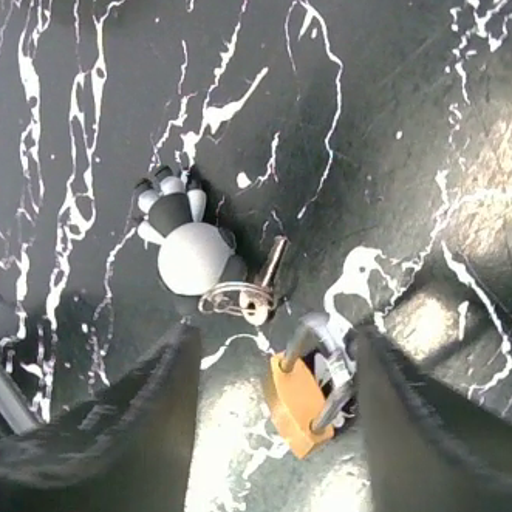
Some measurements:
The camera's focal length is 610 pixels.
Prompt: 0.11 meters forward along the gripper axis — would that still leave it short of the small bare-metal key at (x=269, y=266)? Return JSON.
Response: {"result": false}

Prompt: How far apart sideways are the gripper tips and the small bare-metal key at (x=269, y=266), and in what direction? In meters, please. Return JSON. Use signs: + is right.
Response: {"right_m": -0.004}

